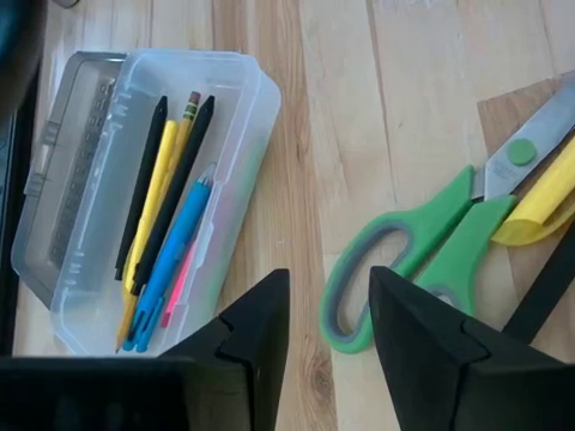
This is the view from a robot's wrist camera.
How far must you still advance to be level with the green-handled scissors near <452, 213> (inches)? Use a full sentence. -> The forward offset of the green-handled scissors near <452, 213> from the gripper's fingertips along the tool axis is 2.3 inches.
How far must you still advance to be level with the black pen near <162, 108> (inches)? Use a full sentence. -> The forward offset of the black pen near <162, 108> from the gripper's fingertips along the tool axis is 8.2 inches.
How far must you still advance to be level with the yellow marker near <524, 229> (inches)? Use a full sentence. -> The forward offset of the yellow marker near <524, 229> from the gripper's fingertips along the tool axis is 1.6 inches.
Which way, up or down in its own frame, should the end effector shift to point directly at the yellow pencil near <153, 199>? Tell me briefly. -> The gripper should go down.
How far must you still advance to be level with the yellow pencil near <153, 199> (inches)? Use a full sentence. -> The forward offset of the yellow pencil near <153, 199> from the gripper's fingertips along the tool axis is 6.8 inches.
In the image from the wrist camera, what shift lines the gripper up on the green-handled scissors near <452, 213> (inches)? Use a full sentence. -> The in-plane displacement between the gripper axis and the green-handled scissors near <452, 213> amounts to 2.2 inches right and 0.1 inches up.
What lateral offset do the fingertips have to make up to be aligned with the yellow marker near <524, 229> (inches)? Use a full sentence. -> The left-right offset of the yellow marker near <524, 229> with respect to the end effector is 3.0 inches right.
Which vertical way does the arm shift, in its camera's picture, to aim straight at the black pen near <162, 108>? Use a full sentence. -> For the fingers to point right at the black pen near <162, 108>, the wrist-cam view says move up.
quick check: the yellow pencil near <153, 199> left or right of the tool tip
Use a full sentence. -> Horizontally, the yellow pencil near <153, 199> is offset from the gripper to the left.
